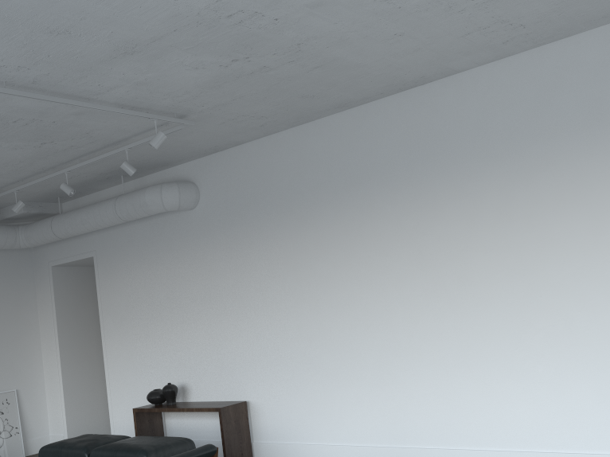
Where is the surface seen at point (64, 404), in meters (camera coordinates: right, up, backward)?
(-3.18, -2.31, -9.14)

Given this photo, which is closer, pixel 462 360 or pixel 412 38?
pixel 412 38

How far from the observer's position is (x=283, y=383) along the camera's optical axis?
271 inches

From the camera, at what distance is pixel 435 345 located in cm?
591

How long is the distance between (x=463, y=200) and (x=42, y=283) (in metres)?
6.16

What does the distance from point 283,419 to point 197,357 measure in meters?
1.29

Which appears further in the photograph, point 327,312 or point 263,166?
point 263,166

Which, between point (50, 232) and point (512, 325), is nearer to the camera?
point (512, 325)

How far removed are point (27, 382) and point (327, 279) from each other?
495 centimetres

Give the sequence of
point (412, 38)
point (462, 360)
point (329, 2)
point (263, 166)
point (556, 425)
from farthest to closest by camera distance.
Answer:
1. point (263, 166)
2. point (462, 360)
3. point (556, 425)
4. point (412, 38)
5. point (329, 2)

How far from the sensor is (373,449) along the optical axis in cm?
624

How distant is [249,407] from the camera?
716cm

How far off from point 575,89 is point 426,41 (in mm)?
1195

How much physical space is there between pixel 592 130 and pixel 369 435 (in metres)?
3.16

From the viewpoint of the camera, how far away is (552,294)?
17.5ft

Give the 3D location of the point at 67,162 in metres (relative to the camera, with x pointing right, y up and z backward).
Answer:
(-2.39, 0.67, -7.04)

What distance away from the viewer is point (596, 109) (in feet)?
17.0

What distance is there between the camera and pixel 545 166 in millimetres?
5389

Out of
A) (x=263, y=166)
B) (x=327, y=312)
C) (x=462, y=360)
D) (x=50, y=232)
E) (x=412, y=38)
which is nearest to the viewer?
(x=412, y=38)

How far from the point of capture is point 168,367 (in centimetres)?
791

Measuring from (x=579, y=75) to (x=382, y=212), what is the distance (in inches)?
75.0

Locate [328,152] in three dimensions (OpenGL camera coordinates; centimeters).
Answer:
(22, 70, -660)

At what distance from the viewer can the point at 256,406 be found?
7097mm
